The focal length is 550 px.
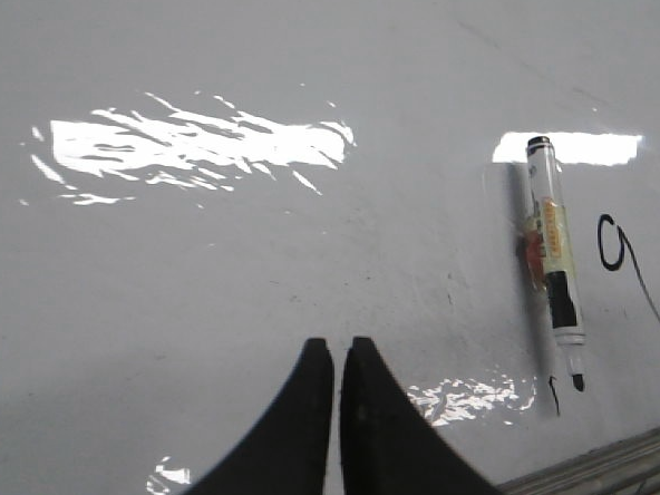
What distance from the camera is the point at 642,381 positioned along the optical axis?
0.31 metres

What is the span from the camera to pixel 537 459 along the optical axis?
264mm

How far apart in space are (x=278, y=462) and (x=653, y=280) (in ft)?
1.12

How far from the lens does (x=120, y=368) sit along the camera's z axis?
19.6 cm

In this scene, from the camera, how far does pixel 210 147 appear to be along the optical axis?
23.3 cm

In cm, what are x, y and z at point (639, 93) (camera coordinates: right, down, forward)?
(23.0, -11.5, 40.2)

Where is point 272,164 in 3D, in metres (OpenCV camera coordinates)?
(-0.026, -0.037, 0.244)

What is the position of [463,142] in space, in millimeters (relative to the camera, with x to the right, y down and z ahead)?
(74, -59, 302)

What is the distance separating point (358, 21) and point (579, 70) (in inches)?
6.96

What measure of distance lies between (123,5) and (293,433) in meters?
0.21

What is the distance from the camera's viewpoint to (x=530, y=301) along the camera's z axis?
0.29 metres

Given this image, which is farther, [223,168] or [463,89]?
[463,89]

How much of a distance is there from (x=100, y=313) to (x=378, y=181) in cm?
13.8

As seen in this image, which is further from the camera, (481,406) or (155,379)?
(481,406)

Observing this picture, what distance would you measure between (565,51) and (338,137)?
0.680 ft

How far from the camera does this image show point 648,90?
0.41 m

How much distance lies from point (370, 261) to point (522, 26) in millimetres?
213

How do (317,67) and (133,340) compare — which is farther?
(317,67)

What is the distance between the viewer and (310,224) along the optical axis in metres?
0.24

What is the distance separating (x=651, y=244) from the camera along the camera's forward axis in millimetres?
353

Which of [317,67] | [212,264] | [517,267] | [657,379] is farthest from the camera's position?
[657,379]

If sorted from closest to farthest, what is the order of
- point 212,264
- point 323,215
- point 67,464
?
point 67,464
point 212,264
point 323,215

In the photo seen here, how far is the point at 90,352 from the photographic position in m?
0.19
